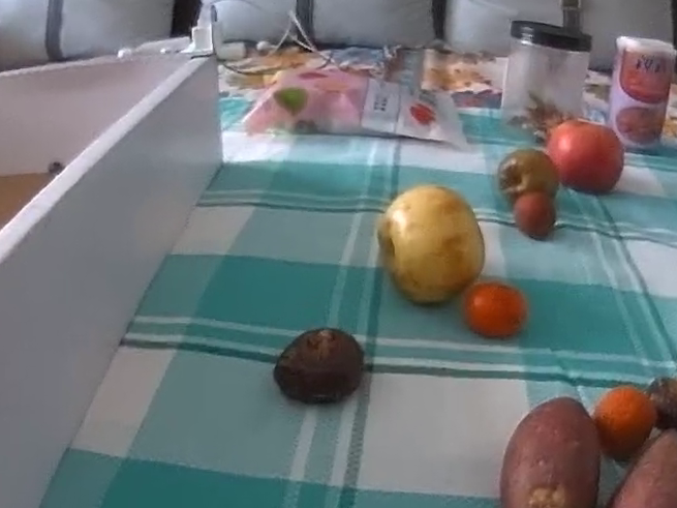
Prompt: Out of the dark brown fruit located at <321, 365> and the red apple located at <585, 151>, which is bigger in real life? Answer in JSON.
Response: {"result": "red apple"}

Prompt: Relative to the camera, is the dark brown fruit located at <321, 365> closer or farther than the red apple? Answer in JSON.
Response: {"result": "closer"}

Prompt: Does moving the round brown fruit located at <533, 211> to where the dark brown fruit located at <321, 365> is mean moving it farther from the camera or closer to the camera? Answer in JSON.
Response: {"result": "closer"}

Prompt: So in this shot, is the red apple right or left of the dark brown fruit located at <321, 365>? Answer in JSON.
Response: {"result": "right"}

